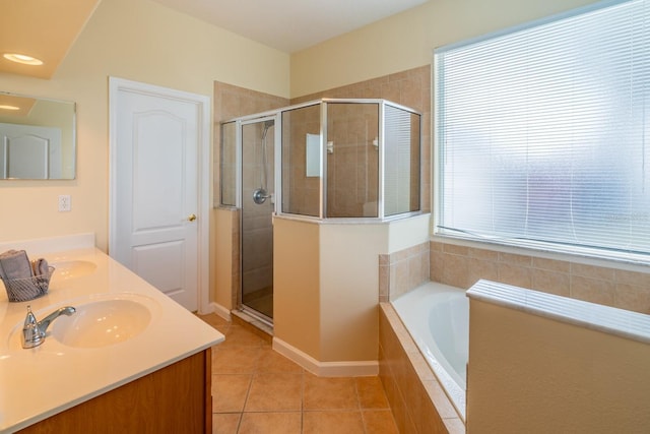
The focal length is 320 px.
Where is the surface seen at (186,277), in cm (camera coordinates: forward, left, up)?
(289, 127, -56)

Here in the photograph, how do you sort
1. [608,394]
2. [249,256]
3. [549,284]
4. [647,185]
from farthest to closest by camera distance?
[249,256]
[549,284]
[647,185]
[608,394]

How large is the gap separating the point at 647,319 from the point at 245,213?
2.65 metres

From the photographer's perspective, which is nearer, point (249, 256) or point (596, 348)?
point (596, 348)

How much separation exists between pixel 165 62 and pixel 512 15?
2.62m

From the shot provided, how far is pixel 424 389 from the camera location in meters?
1.32

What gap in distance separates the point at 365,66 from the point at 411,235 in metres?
1.64

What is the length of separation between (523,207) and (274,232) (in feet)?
5.74

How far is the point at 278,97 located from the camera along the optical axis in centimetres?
349

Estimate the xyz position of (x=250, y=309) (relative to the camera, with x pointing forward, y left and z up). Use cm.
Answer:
(287, 68, -84)

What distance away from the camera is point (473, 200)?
2.35 m

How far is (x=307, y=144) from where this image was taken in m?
2.31

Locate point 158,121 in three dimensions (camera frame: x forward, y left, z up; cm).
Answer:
(264, 139, 80)

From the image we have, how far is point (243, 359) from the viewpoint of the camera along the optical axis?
2.29 metres

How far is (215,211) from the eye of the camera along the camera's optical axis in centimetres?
301

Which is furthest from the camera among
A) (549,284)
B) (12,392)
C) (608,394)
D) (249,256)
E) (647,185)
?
(249,256)

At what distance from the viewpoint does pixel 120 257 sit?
249cm

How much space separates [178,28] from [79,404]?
2879 millimetres

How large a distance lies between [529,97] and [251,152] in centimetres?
216

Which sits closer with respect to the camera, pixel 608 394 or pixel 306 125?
pixel 608 394

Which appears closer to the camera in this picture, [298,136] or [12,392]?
[12,392]

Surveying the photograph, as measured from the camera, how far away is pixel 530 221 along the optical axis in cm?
211

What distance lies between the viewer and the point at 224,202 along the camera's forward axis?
303 cm
